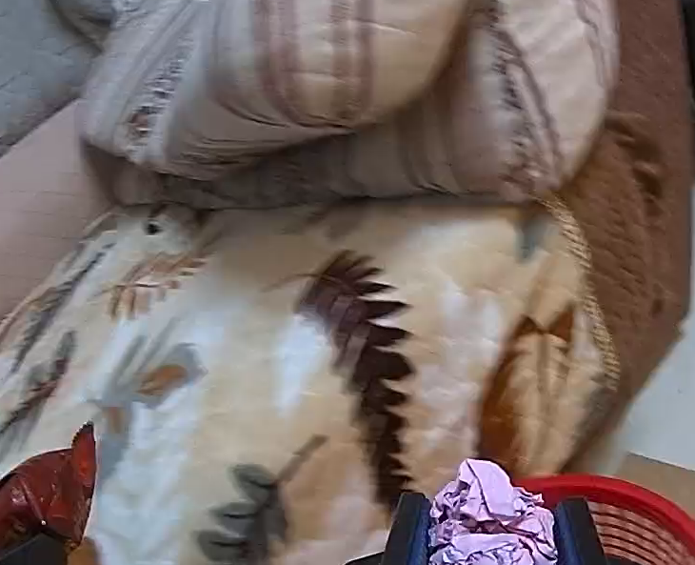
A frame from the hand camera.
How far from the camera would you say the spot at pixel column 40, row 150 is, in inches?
35.3
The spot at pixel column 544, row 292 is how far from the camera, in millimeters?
400
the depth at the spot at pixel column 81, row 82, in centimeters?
98.3
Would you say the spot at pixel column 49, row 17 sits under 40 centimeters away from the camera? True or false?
False
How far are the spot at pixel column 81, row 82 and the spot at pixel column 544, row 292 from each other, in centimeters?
96.0
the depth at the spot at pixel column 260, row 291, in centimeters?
43.6
